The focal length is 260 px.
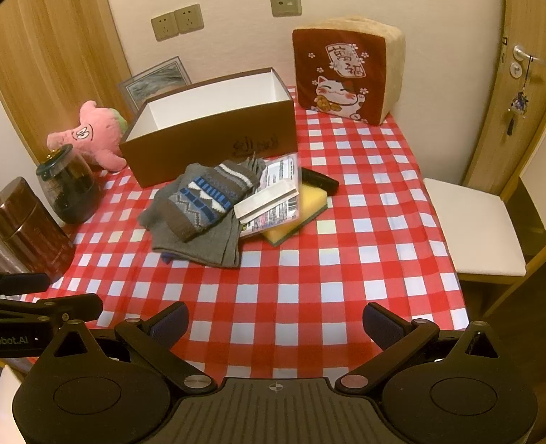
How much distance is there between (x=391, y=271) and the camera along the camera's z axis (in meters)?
0.327

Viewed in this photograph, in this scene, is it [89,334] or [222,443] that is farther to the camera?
[89,334]

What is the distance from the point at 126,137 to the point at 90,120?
184mm

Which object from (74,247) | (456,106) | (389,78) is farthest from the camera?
(456,106)

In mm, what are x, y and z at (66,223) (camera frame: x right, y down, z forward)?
(-472, -5, 479)

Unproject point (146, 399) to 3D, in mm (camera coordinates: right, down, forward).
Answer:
(-28, 38, 44)

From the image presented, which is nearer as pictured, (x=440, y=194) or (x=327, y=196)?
(x=327, y=196)

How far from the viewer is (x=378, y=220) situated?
1.274 feet

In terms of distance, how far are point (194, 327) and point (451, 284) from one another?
1.129 ft

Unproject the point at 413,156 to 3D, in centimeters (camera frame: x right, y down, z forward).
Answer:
(28.3, -13.7, 48.2)

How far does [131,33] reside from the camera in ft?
2.104

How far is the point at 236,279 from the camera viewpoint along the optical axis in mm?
354

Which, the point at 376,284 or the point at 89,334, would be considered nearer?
the point at 89,334

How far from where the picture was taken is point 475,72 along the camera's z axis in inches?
24.25

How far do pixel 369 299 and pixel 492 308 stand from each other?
0.964 meters

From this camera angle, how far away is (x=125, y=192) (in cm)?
52.6

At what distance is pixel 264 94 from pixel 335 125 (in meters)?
0.214

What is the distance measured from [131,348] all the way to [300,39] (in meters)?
0.652

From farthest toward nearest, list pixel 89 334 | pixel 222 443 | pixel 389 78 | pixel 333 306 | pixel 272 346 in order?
pixel 389 78
pixel 333 306
pixel 272 346
pixel 89 334
pixel 222 443

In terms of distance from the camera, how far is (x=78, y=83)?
0.520 meters

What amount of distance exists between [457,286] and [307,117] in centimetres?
50.8

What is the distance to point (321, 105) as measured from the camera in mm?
618

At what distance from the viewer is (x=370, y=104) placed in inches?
21.01
